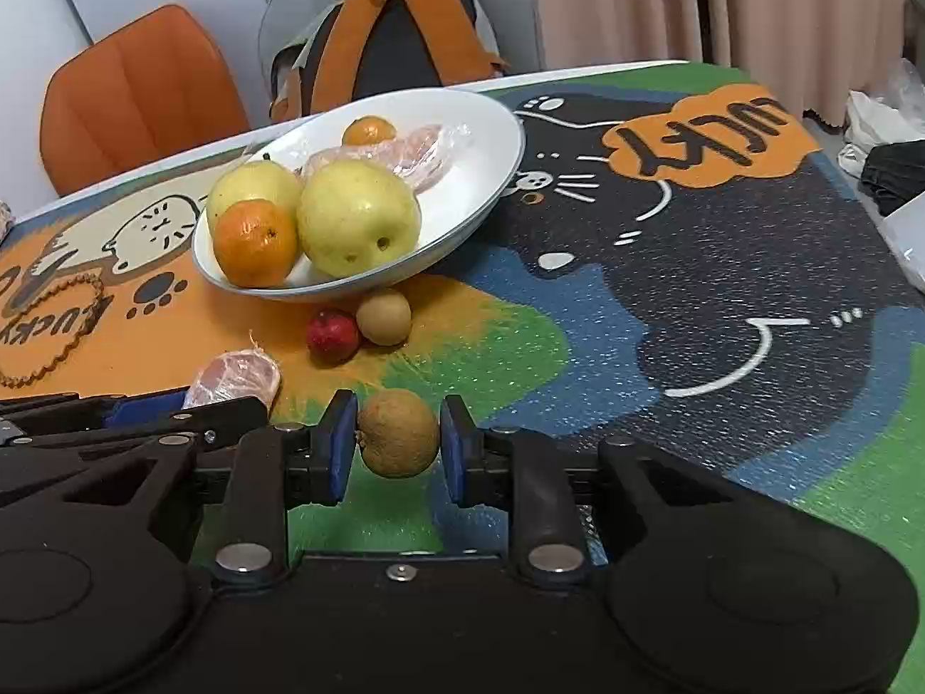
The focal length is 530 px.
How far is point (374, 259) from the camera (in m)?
0.23
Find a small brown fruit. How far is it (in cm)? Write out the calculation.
Location: (396, 433)
Edges: (398, 388), (398, 479)
Apparent span = 479 - 388 = 91 px
Real span ≈ 2.4 cm
Distance from the camera = focal length × real span / apparent span = 530 × 2.4 / 91 = 14.0 cm
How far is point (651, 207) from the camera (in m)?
0.26
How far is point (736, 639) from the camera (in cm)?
3.6
